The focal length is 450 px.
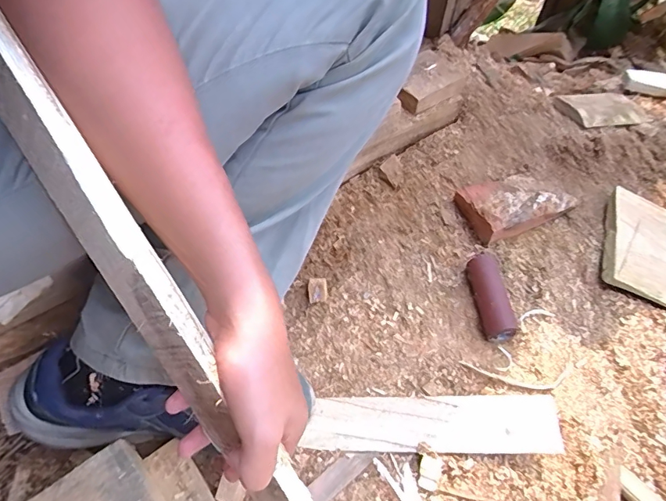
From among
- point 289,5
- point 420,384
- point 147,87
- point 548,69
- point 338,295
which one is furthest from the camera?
point 548,69

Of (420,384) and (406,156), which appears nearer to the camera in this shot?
(420,384)

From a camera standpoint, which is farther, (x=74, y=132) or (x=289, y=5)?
(x=289, y=5)

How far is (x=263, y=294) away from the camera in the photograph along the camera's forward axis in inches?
10.74

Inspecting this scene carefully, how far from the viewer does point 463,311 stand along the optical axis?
0.580 m

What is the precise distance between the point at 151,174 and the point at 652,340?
1.950 feet

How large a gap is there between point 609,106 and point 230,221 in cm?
78.3

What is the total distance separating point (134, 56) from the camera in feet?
0.841

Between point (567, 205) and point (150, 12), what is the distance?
1.926 feet

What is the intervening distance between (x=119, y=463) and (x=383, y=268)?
364 mm

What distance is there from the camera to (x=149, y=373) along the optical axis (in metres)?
0.400

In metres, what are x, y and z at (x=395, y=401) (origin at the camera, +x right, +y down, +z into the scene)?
(0.069, 0.168, 0.502)

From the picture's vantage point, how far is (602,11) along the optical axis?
3.527 feet

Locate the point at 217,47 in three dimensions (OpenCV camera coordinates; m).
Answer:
(-0.078, -0.137, 0.304)

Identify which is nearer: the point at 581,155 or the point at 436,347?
the point at 436,347

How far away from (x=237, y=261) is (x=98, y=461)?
26.4 centimetres

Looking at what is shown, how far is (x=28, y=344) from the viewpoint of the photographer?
50.6 cm

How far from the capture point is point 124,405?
40.3 centimetres

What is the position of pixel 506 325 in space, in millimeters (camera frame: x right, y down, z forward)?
(206, 88, 534)

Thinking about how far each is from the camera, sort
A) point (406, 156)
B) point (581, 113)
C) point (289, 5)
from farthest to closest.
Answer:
point (581, 113) → point (406, 156) → point (289, 5)

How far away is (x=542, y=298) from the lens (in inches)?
22.86

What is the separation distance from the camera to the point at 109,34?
0.252 metres

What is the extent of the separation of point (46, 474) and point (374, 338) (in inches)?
14.79
